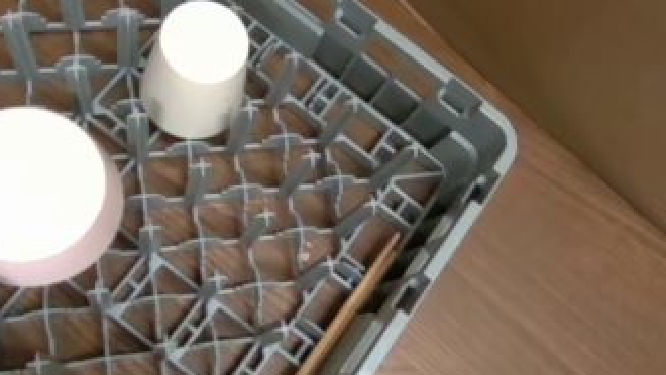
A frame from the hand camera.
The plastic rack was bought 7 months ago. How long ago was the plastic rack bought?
7 months ago
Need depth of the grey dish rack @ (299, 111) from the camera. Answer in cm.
approx. 53.9 centimetres
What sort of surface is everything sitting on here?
It all appears to be on a brown surface with a wood grain.
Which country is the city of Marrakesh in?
Morocco
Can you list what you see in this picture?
I see a plastic rack holding a white cup, a pale pinkish round dish or cup, and a thin wooden stick.
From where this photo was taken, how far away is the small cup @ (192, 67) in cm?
approx. 41.8 centimetres
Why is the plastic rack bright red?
It isn't red; it's grey.
